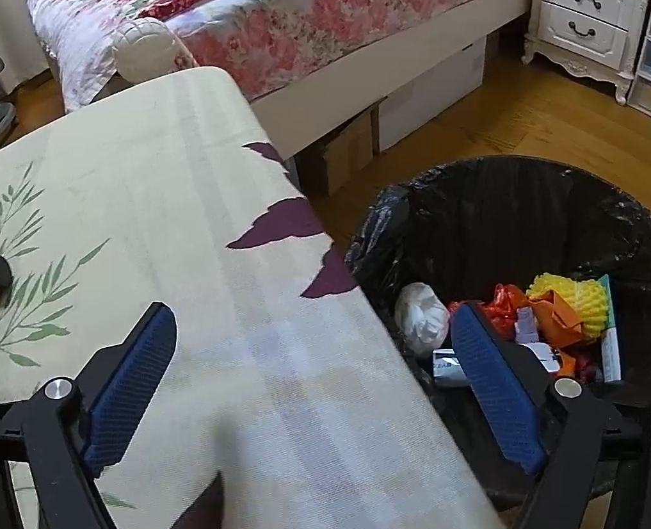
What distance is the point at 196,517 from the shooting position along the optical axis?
112 millimetres

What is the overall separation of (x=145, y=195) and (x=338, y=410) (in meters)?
0.16

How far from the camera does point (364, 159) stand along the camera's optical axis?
1.11 meters

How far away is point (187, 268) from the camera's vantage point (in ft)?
0.57

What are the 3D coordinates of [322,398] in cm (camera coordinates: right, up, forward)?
(-0.1, -4.9, 14.0)

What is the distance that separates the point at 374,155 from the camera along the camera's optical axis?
1.15 m

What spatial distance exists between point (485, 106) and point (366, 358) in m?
1.42

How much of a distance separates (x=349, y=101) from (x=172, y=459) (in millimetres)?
866

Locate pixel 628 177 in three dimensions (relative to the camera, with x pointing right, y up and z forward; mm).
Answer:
(1017, 244, 1013)

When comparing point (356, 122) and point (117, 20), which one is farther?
point (356, 122)

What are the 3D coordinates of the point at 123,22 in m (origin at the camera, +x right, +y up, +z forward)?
(-0.314, 0.359, 0.464)

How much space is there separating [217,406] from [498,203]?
0.27 metres

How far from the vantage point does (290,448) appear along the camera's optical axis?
0.13 metres

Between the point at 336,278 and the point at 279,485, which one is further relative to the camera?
the point at 336,278

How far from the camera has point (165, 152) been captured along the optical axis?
23.3 cm

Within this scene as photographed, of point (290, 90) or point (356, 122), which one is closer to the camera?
point (290, 90)

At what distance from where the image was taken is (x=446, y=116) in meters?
1.27

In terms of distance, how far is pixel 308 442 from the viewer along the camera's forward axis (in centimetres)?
12.9

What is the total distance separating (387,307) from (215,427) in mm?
160

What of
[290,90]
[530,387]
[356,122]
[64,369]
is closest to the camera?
[530,387]

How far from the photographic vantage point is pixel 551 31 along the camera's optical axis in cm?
127.1

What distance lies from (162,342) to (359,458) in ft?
0.25

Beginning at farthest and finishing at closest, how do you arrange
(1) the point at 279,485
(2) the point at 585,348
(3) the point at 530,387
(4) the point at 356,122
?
(4) the point at 356,122 → (2) the point at 585,348 → (1) the point at 279,485 → (3) the point at 530,387
